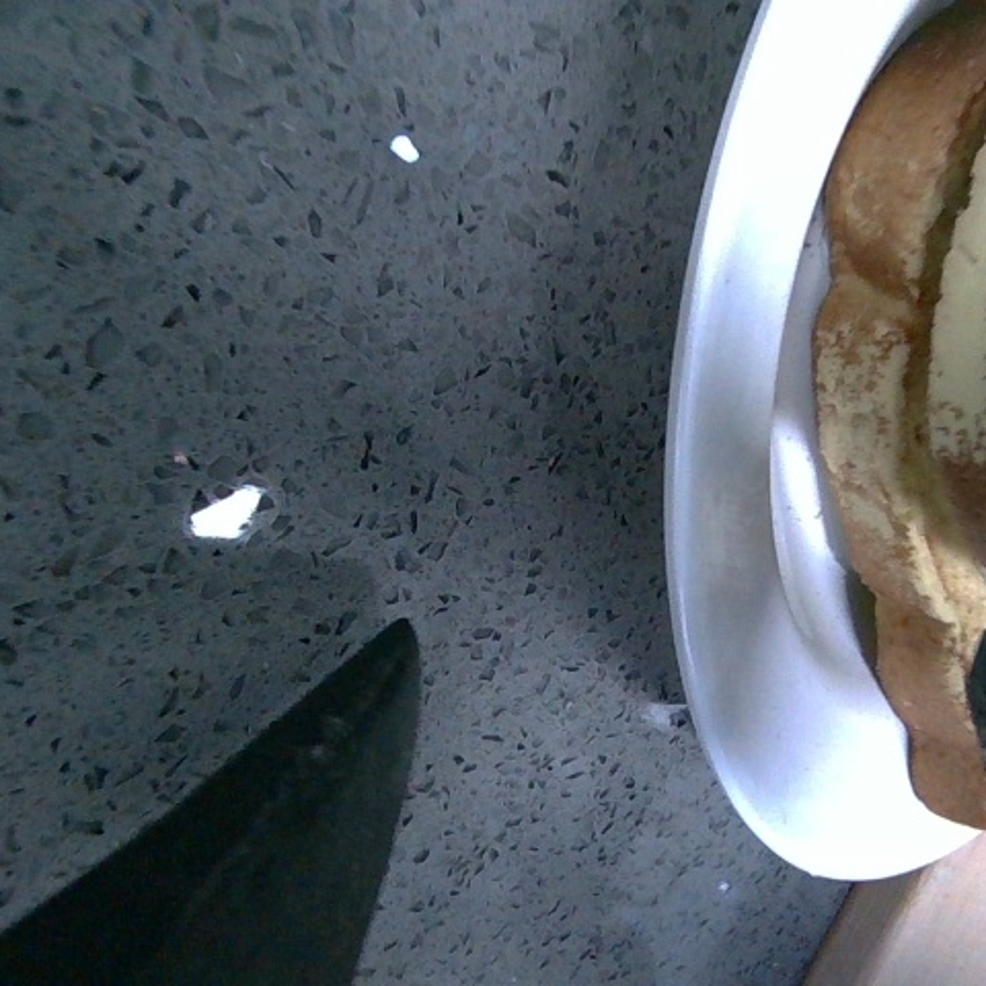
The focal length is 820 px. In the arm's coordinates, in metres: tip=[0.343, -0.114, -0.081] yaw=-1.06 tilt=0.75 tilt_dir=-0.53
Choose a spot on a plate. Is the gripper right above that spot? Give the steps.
Plate: pixel (800, 730)
Where the gripper would land: (685, 677)
Offset right in the image: about 0.031 m
Offset up in the image: about -0.017 m
Image right, in the arm's axes = (cos(yaw), sin(yaw)) = (cos(-1.06), sin(-1.06)) = (0.489, -0.872)
Image up, in the arm's axes = (-sin(yaw), cos(yaw)) = (0.872, 0.489)
Move = offset right * image right + offset up * image up = 0.031 * (0.489, -0.872) + (-0.017) * (0.872, 0.489) = (0.000, -0.035) m
Goal = tip + move = (0.343, -0.114) + (0.000, -0.035) = (0.343, -0.149) m
Distance to move = sqrt(0.000^2 + (-0.035)^2) = 0.035 m
Lined up (within 0.02 m)? 0.035 >= 0.02, so no
